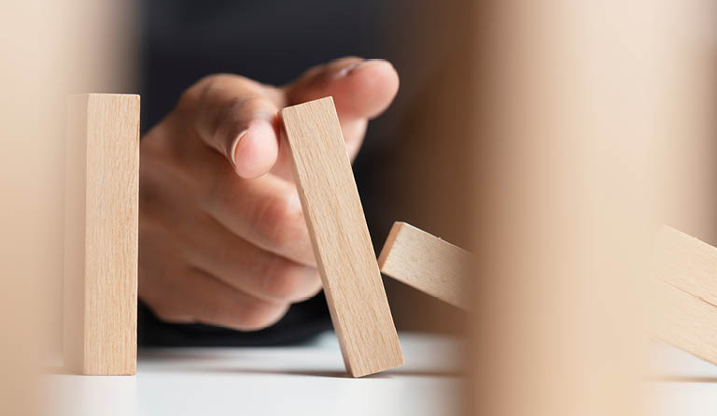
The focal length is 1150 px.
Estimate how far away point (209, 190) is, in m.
0.402
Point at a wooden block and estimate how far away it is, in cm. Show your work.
Pixel: (341, 239)
Opposite edges: (305, 103), (374, 372)
Size in pixels = √((374 - 305)² + (372 - 103)²) = 278 px
Actual size ≈ 7.4 cm
Distance from the camera = focal length × actual size / size in pixels = 1150 × 7.4 / 278 = 30.6 cm
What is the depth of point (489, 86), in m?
0.176
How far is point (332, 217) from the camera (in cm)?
30.6
